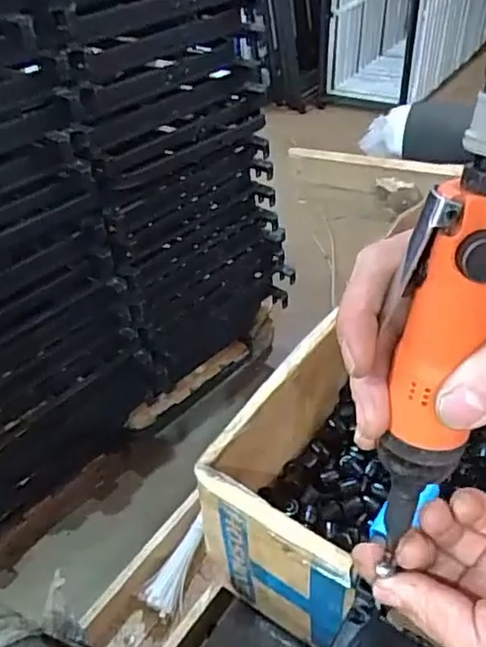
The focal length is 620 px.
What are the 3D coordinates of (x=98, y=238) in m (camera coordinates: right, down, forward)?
(-0.302, -0.177, 1.281)

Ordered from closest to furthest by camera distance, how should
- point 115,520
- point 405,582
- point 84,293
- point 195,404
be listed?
point 405,582
point 84,293
point 115,520
point 195,404

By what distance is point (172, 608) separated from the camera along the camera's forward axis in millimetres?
651

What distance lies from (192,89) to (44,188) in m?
0.470

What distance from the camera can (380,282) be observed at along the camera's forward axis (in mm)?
265

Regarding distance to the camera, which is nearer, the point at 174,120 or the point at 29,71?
the point at 29,71

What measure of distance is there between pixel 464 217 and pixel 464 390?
69 mm

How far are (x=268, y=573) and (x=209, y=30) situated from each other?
122.2cm

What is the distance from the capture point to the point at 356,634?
0.362 m

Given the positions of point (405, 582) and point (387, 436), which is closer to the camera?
point (387, 436)

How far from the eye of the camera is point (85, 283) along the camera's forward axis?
133.8 centimetres

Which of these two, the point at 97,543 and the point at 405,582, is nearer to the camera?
the point at 405,582

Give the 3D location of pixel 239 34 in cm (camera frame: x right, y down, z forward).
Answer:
(-0.9, -67.5, 144.4)

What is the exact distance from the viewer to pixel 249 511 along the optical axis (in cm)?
49.7

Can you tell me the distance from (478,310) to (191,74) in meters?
1.286

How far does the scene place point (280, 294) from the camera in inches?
70.55

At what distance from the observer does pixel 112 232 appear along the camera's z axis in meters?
1.295

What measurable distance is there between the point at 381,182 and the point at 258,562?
659mm

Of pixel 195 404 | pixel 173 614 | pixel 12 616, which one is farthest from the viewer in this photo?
pixel 195 404

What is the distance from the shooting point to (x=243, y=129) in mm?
1512

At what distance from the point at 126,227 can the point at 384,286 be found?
112.0 cm

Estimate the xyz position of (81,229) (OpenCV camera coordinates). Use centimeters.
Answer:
(-33.0, -19.1, 124.7)

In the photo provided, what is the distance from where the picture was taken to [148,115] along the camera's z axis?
129.8 cm
